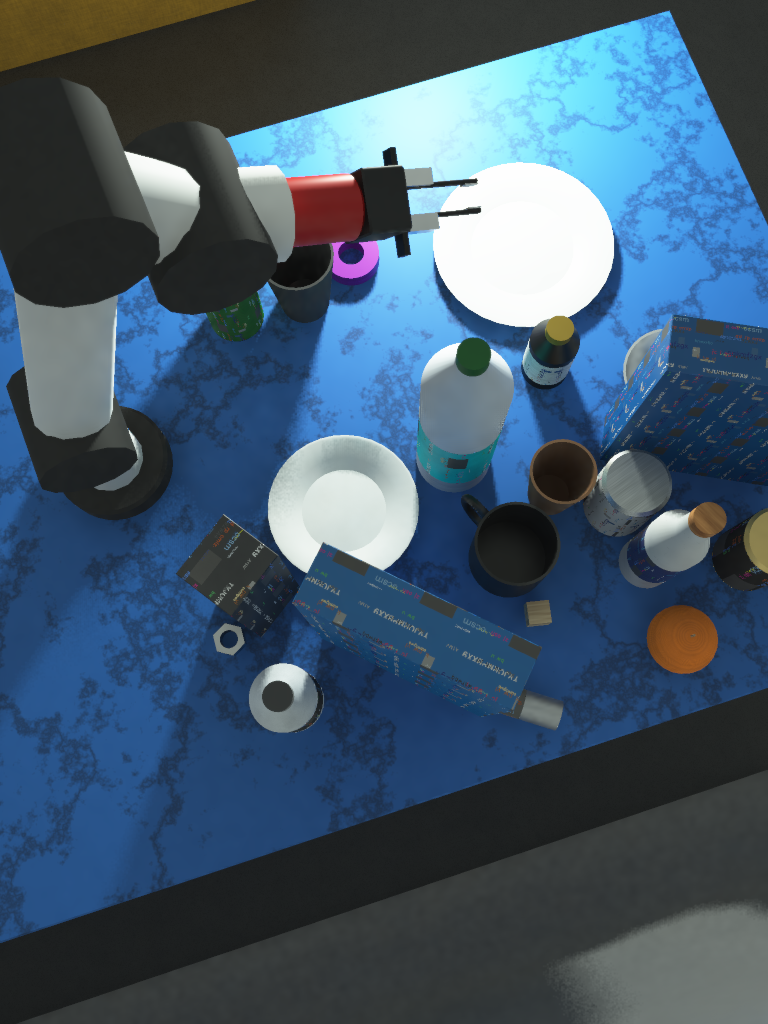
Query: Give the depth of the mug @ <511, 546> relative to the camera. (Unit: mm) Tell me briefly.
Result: 1081 mm, roughly.
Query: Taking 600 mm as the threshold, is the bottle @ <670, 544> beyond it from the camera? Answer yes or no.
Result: yes
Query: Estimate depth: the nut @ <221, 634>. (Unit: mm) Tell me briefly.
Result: Somewhere near 1051 mm.
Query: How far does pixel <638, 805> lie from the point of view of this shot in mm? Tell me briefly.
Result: Roughly 1758 mm.
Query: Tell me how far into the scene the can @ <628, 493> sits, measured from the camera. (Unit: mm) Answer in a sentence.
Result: It's 984 mm away.
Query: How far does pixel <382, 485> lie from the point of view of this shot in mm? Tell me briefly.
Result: 1097 mm.
